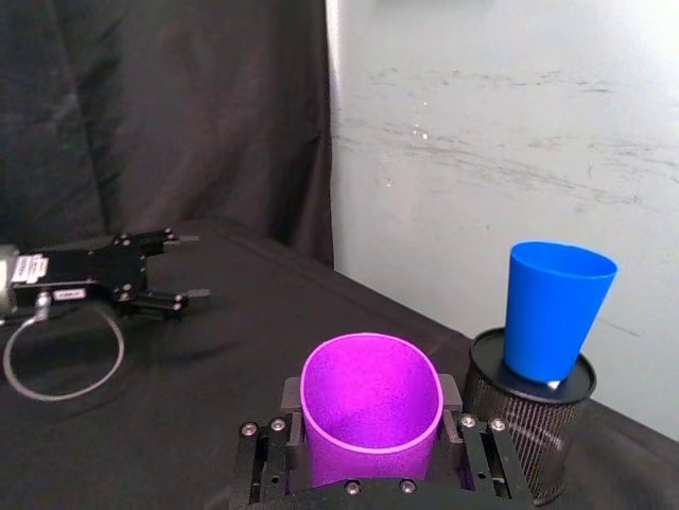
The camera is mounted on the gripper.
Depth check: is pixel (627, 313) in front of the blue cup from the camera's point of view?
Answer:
no
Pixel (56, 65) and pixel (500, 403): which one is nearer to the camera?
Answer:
pixel (500, 403)
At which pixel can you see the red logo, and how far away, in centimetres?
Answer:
red logo not found
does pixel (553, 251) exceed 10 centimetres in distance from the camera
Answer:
yes
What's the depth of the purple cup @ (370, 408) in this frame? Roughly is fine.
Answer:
17 centimetres
